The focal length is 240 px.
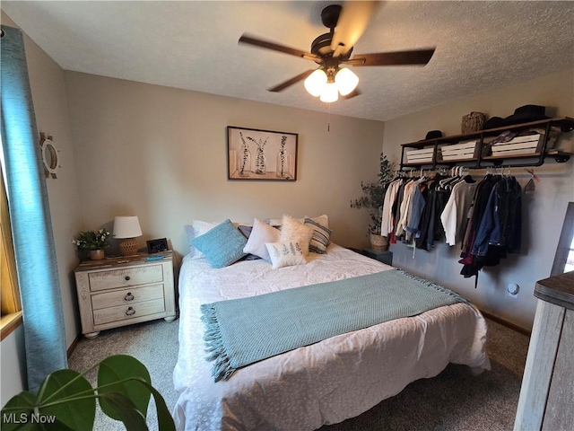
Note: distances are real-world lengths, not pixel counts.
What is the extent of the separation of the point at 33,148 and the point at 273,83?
193cm

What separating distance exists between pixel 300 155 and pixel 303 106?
624 millimetres

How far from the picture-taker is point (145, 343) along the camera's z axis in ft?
6.95

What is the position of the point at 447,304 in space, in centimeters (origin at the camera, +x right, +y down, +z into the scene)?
(109, 60, 162)

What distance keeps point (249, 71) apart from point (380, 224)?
9.23 ft

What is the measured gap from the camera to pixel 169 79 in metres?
2.36

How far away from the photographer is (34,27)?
5.16 ft

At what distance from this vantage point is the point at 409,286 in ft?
6.04

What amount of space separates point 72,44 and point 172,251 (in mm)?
1894

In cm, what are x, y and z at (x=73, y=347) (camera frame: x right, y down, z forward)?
(-182, 113, 204)

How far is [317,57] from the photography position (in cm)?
142

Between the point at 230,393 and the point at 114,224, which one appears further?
the point at 114,224

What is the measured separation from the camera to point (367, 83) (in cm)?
232

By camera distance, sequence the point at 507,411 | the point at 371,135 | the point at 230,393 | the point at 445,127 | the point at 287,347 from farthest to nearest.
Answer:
the point at 371,135
the point at 445,127
the point at 507,411
the point at 287,347
the point at 230,393

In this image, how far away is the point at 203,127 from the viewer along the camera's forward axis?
2.73m

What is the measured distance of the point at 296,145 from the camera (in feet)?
10.5

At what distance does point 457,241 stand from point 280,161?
2.22m

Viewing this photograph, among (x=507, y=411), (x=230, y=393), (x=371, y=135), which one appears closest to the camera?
(x=230, y=393)

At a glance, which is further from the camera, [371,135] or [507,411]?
[371,135]

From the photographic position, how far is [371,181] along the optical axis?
3.83 meters

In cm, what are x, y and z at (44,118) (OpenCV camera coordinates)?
(-186, -75, 183)

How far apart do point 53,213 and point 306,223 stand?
237cm

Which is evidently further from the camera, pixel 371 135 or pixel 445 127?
pixel 371 135
